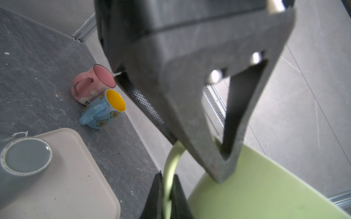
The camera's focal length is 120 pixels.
The blue mug seen at x=102, y=113 or point x=313, y=108: which one is farther away from the camera?
point x=313, y=108
camera to the pink mug seen at x=91, y=87 distance pls
38.2 cm
What is the distance between the camera and point x=239, y=207?
6.6 cm
